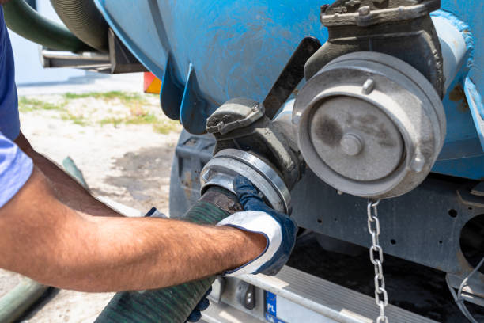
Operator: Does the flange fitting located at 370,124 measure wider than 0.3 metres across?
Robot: no
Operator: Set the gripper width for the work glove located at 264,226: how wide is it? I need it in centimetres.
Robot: Roughly 12.1 centimetres.
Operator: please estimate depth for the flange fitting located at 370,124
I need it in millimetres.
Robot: The depth is 887 millimetres.
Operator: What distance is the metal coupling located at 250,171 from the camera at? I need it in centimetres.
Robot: 103.8 centimetres or so.
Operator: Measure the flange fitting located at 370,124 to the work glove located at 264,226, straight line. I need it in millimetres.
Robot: roughly 202 millimetres
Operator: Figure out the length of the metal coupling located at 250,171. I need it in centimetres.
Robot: Roughly 12.9 centimetres.
